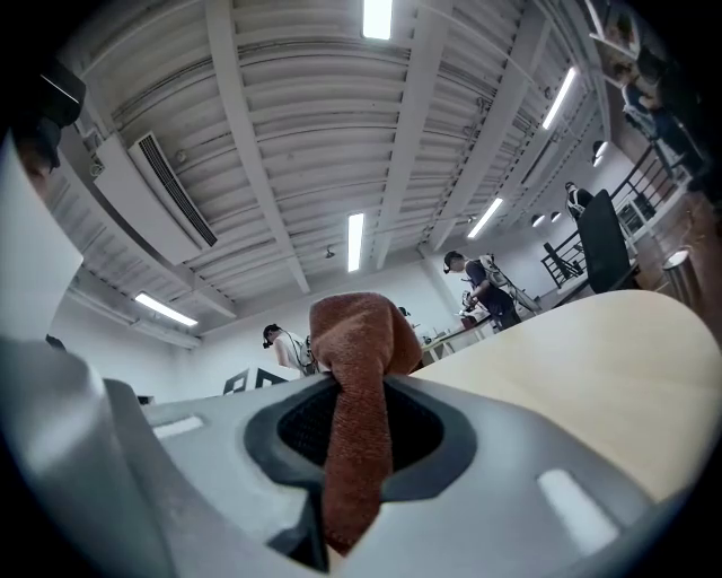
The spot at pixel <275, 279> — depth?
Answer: 133.7 inches
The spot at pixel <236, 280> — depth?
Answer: 112.9 inches
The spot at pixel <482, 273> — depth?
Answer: 62.3 inches
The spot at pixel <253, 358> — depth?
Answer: 122.4 inches
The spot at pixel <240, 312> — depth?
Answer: 135.2 inches
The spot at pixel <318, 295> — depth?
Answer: 148.7 inches
